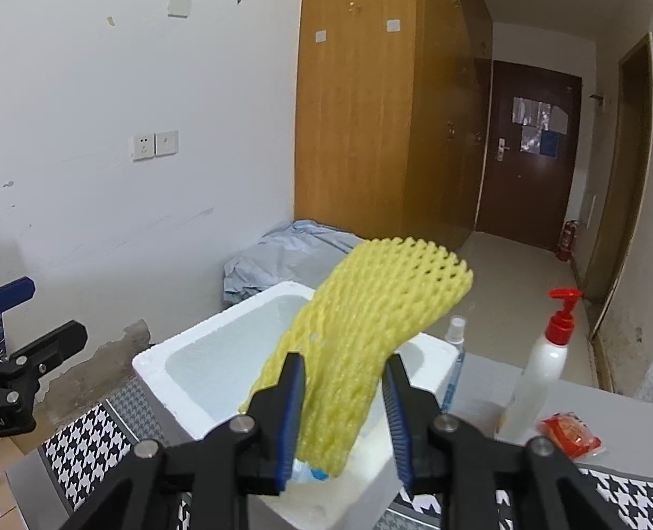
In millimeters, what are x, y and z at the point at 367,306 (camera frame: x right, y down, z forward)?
(17, 17, 130)

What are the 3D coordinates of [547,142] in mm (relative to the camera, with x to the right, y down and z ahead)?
(2341, -1357, 2724)

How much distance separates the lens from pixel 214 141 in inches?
45.40

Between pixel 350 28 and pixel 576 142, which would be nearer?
pixel 350 28

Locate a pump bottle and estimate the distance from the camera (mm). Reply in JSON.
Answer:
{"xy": [543, 363], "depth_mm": 245}

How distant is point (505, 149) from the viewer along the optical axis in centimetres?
303.6

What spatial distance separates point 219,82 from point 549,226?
3.489m

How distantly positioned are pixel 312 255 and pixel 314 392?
1255mm

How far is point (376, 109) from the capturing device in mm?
1254

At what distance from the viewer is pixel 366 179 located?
1.401m

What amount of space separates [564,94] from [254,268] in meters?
3.534

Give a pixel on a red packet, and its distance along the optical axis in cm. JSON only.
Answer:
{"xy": [570, 434], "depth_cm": 26.6}

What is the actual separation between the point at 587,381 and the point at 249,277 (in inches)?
71.06

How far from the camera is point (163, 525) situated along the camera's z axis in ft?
0.160

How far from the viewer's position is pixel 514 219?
3220 mm

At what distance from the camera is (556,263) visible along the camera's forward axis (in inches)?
108.47

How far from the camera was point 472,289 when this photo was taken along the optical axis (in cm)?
223.1

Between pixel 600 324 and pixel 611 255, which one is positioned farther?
pixel 611 255

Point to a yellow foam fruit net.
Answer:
(368,320)

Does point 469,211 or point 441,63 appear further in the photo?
point 469,211
